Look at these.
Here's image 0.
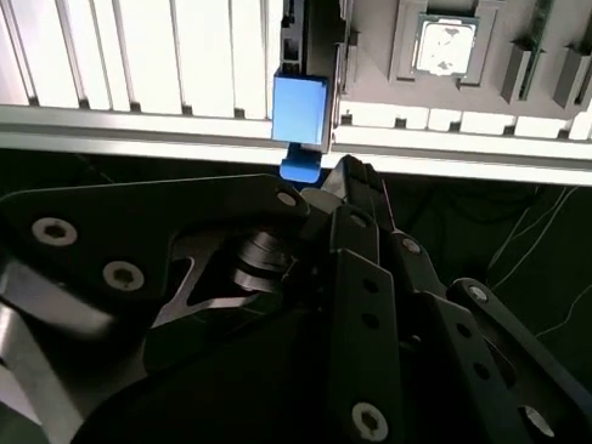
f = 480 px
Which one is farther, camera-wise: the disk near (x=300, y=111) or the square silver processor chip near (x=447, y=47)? the square silver processor chip
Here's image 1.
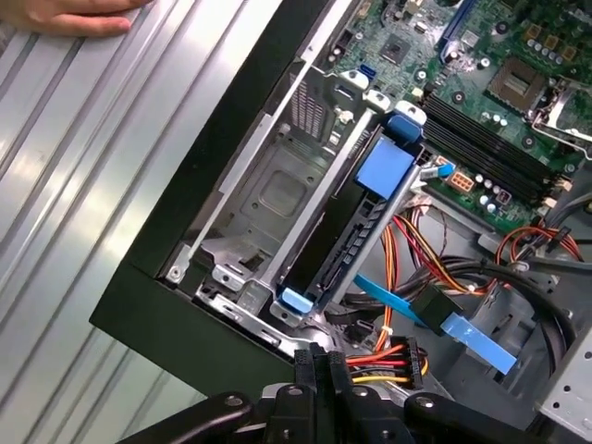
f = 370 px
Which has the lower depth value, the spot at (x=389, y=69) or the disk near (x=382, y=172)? the disk near (x=382, y=172)
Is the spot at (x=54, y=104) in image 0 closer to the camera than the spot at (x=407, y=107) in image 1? no
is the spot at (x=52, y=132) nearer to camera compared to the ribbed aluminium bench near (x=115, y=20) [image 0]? no
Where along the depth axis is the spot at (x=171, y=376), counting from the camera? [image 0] 6.8 centimetres
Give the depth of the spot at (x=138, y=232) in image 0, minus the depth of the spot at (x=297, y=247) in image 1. -11.5 centimetres
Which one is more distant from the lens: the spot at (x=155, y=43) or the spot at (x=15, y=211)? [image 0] the spot at (x=155, y=43)
